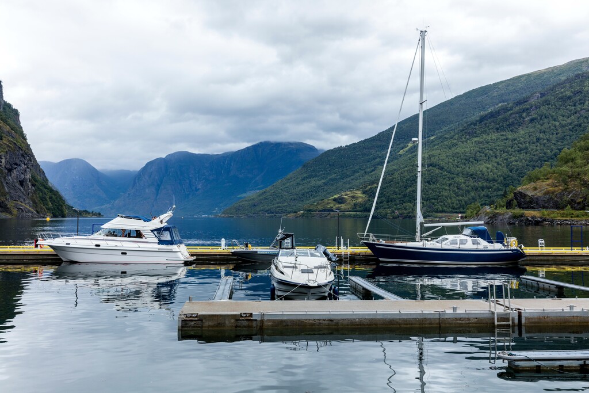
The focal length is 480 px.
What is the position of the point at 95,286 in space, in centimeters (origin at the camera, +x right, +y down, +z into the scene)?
(-1403, 634, 3356)

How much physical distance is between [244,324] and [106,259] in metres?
29.8

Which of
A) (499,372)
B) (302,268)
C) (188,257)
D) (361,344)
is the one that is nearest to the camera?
(499,372)

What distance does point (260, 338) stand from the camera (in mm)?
19359

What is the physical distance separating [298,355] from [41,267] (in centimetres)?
3488

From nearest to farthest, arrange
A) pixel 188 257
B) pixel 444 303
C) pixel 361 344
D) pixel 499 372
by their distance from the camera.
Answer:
pixel 499 372 → pixel 361 344 → pixel 444 303 → pixel 188 257

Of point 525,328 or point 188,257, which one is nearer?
point 525,328

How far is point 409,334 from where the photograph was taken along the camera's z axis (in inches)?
787

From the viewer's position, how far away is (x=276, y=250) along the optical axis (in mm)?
47688

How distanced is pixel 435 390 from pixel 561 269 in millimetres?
37246

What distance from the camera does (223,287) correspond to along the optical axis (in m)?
28.4

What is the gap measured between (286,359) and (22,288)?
924 inches

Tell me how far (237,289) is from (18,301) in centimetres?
1333

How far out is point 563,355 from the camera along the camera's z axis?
15859 mm

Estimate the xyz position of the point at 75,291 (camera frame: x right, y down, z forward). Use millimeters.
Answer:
(-14377, 6218, 31141)

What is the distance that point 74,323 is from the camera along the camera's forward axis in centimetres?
2228

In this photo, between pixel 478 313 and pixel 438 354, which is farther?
pixel 478 313

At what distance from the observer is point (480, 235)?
4884cm

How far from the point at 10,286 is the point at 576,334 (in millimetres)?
33933

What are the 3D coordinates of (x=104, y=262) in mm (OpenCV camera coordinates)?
(-18019, 6289, 45188)

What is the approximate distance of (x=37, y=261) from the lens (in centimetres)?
4622

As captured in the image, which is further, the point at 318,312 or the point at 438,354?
the point at 318,312

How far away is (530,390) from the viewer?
14211mm
